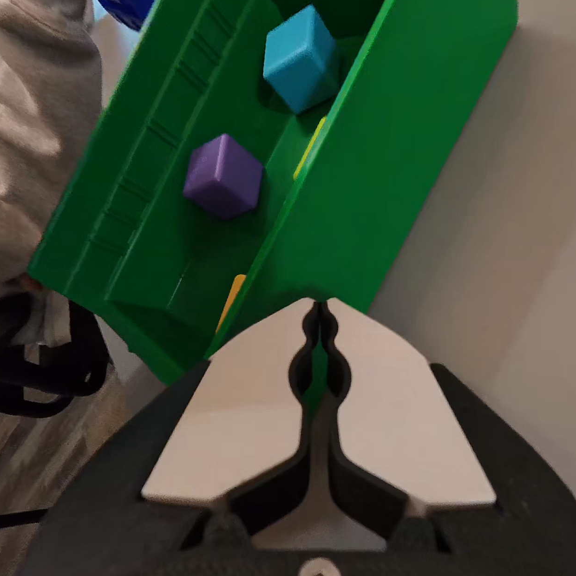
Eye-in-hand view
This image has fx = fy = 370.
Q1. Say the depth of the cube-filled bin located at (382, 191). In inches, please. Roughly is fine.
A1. 7 in.

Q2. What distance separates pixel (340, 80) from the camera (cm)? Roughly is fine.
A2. 29 cm.

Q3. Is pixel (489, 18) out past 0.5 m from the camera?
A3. Nope.

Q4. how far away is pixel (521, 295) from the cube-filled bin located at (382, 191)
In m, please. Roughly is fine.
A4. 0.08 m.

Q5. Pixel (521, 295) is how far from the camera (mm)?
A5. 167 mm.

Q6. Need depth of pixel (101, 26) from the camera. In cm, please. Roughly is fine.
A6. 78 cm.

